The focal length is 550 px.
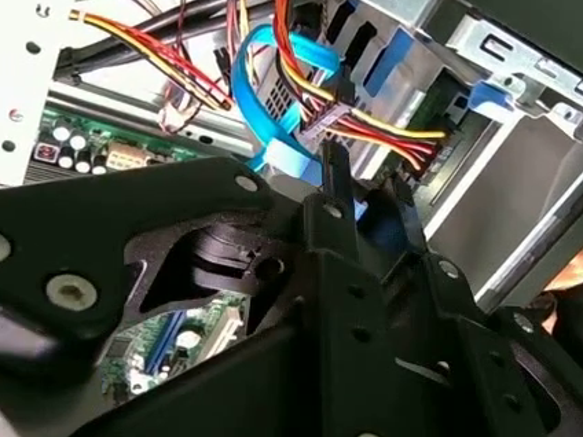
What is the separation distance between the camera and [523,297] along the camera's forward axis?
24.8 centimetres

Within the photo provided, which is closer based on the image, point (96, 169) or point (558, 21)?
point (558, 21)

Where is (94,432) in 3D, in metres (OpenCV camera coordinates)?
(-0.022, 0.024, 0.061)

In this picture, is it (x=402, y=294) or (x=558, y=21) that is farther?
(x=558, y=21)

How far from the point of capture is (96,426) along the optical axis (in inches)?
2.44

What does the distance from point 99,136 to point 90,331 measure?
10.69 inches

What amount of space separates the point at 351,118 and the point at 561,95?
0.085 meters

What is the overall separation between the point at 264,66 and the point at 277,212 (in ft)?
0.700

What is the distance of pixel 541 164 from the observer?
0.842 feet

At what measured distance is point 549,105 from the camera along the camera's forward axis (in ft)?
0.666

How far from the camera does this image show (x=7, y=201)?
0.259 feet

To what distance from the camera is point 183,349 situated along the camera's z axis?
1.461 ft

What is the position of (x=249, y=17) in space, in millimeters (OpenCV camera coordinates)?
(-18, -88, 238)

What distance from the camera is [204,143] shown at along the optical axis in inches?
13.68

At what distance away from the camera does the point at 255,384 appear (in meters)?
0.076

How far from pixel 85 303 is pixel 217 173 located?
46 millimetres

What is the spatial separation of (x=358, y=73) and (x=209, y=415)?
0.198 m

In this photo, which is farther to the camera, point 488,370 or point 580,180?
point 580,180

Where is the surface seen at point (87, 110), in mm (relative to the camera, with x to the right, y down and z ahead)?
(-115, -61, 313)

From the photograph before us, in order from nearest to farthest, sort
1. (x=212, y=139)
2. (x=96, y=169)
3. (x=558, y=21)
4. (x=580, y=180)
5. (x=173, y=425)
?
(x=173, y=425)
(x=558, y=21)
(x=580, y=180)
(x=96, y=169)
(x=212, y=139)

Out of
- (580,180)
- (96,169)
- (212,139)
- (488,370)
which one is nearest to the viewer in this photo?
(488,370)

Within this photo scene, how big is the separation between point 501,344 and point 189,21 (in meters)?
0.203

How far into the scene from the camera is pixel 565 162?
0.237 m
